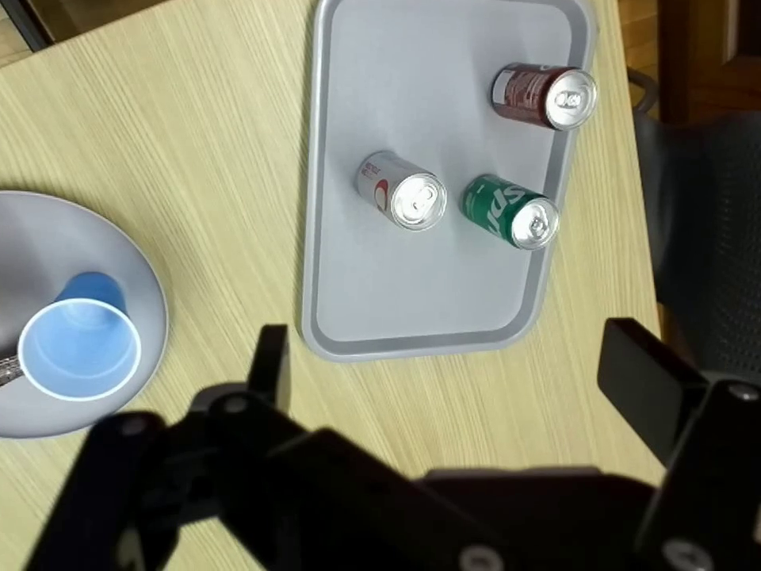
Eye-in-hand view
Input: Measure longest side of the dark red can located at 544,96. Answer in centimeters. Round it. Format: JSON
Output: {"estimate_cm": 11}
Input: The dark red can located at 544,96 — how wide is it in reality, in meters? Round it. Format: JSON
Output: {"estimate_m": 0.05}
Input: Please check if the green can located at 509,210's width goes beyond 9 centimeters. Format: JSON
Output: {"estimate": false}
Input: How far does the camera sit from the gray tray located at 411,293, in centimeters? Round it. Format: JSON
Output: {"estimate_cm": 68}
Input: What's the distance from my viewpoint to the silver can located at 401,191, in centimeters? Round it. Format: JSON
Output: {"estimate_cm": 51}
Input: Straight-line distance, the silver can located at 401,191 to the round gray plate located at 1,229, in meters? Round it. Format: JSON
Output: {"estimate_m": 0.37}
